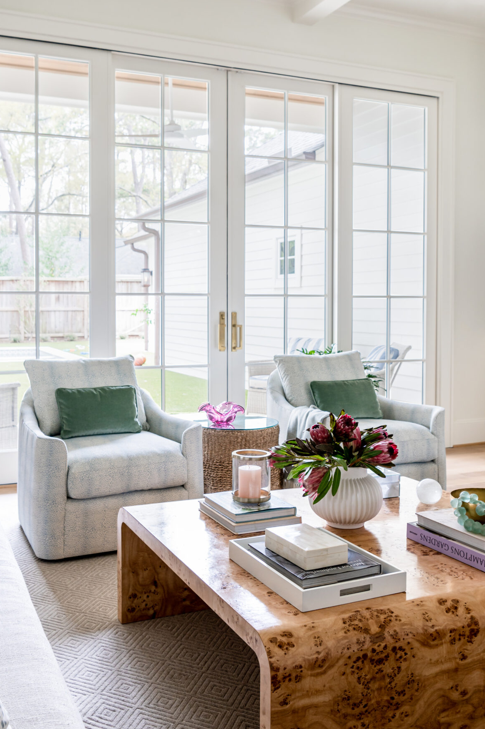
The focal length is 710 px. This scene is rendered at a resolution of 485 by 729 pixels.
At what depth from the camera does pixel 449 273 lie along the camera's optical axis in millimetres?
5139

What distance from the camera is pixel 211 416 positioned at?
3506 mm

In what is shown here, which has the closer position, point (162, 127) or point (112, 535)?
point (112, 535)

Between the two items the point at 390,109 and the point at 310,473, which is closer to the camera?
the point at 310,473

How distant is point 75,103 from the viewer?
13.2ft

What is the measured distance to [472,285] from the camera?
17.3 ft

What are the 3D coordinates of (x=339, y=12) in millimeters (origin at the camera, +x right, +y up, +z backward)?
(637, 2316, -4570)

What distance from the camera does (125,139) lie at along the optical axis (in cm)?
416

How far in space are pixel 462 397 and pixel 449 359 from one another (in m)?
0.32

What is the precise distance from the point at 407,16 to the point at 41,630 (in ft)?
15.3

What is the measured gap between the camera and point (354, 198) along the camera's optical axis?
191 inches

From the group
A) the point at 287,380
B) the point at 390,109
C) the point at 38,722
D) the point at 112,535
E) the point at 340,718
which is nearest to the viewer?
the point at 38,722

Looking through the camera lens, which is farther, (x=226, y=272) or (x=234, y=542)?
(x=226, y=272)

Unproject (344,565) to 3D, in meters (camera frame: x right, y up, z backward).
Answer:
(0.23, -0.45, -1.62)

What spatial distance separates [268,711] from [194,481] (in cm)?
173

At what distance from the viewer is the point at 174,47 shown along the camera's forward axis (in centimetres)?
415

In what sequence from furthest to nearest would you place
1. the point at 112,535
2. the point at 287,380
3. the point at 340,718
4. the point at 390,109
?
the point at 390,109 → the point at 287,380 → the point at 112,535 → the point at 340,718

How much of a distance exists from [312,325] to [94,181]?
172cm

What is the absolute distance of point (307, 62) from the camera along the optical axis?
4514 mm

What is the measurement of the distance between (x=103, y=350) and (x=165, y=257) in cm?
69

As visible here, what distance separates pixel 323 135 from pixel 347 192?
413mm

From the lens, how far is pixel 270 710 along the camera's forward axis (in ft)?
4.53

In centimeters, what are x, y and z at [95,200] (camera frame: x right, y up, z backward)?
(-86, 96, -408)
